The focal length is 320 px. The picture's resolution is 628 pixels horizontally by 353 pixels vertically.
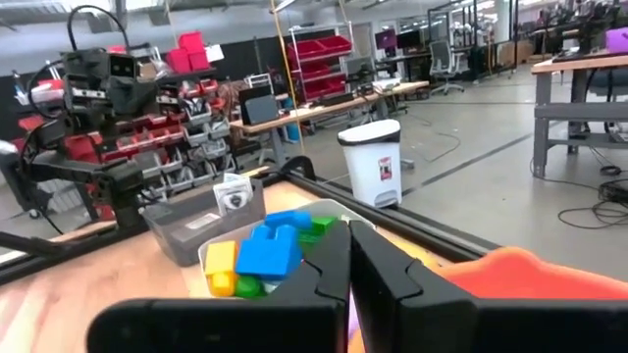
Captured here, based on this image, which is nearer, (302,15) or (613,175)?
(613,175)

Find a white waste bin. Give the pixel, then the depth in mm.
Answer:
[376,161], 2240 mm

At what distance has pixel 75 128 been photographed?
59.2 centimetres

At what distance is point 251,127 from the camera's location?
7.699 ft

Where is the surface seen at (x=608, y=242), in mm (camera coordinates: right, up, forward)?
(1485, -324, 1592)

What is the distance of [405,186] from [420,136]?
5.004 feet

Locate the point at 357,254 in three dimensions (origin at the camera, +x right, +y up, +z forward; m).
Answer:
(0.011, -0.020, 0.085)

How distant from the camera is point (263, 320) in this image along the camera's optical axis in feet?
0.114

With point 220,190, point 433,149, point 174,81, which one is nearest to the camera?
point 220,190

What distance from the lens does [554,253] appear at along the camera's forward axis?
1605mm

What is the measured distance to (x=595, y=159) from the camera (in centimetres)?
247.4

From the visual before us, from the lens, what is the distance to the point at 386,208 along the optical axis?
239.7cm

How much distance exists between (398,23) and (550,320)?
19.735ft

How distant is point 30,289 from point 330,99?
238.0 cm

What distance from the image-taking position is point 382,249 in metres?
0.080

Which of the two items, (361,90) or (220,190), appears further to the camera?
(361,90)

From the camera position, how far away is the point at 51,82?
225.1 centimetres

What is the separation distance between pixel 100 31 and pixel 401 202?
454.1cm
